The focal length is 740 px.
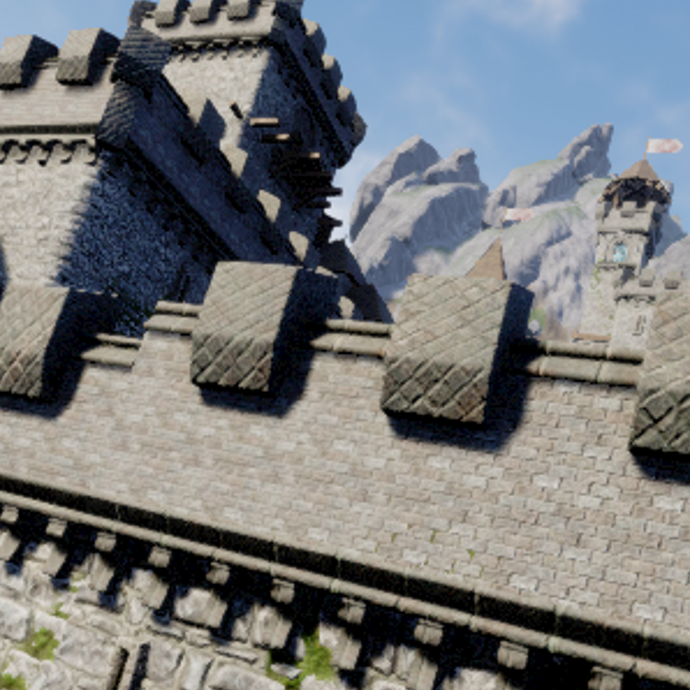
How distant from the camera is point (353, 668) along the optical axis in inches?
337

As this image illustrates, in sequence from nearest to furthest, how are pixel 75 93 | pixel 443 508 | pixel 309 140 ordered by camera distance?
pixel 443 508 → pixel 75 93 → pixel 309 140

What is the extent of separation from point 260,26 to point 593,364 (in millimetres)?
38869

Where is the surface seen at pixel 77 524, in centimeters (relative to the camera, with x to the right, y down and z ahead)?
(-402, 275, 1083)

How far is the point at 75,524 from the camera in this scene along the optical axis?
10932 mm

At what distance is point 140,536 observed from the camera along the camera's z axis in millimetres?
10219

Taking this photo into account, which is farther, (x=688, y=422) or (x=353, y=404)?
(x=353, y=404)

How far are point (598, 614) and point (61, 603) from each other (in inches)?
306

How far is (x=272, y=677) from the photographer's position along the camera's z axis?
907 cm

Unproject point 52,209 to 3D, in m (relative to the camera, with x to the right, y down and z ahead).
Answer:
(-9.31, -4.07, 24.39)

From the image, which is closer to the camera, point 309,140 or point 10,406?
point 10,406

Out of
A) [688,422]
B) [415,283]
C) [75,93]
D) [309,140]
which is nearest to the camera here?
[688,422]

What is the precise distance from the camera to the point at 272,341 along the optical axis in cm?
1012

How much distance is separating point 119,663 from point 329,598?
10.6 ft

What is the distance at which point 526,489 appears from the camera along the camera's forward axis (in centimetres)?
852

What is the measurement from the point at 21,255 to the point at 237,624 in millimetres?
18047

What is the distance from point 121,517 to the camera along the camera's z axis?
34.4 ft

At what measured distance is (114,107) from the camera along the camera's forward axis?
80.6 ft

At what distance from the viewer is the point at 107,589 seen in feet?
34.0

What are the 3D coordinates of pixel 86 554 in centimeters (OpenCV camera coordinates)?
(-396, 326, 1097)

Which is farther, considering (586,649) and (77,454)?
(77,454)

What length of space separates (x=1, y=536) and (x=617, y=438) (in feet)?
31.3

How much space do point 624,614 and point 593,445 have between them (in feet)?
6.32
